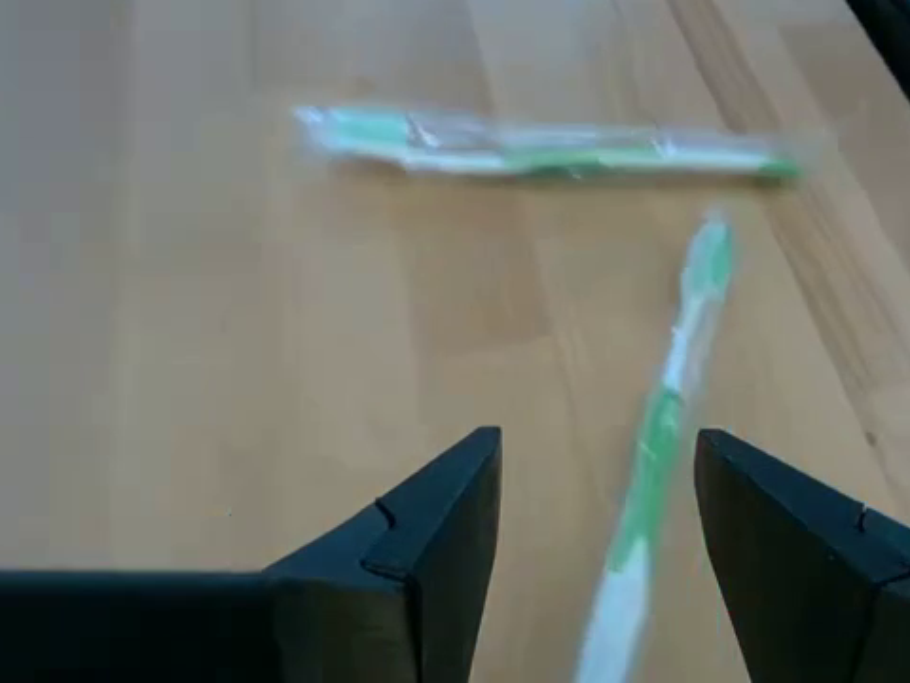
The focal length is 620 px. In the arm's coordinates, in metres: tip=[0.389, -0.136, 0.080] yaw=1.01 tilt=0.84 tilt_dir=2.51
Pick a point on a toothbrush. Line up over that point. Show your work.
Toothbrush: at (624, 589)
Where the gripper would land: (551, 541)
Error right in the image ≈ 0.021 m
Error up in the image ≈ -0.013 m
Image right, in the arm's axes = (cos(yaw), sin(yaw)) = (cos(1.01), sin(1.01)) = (0.532, 0.847)
Image up, in the arm's axes = (-sin(yaw), cos(yaw)) = (-0.847, 0.532)
Move = error right * image right + error up * image up = 0.021 * (0.532, 0.847) + (-0.013) * (-0.847, 0.532) = (0.022, 0.011) m
Goal = tip + move = (0.389, -0.136) + (0.022, 0.011) = (0.411, -0.125) m
Length of the move = sqrt(0.022^2 + 0.011^2) = 0.025 m
Already lined up (within 0.02 m)? 0.025 >= 0.02, so no
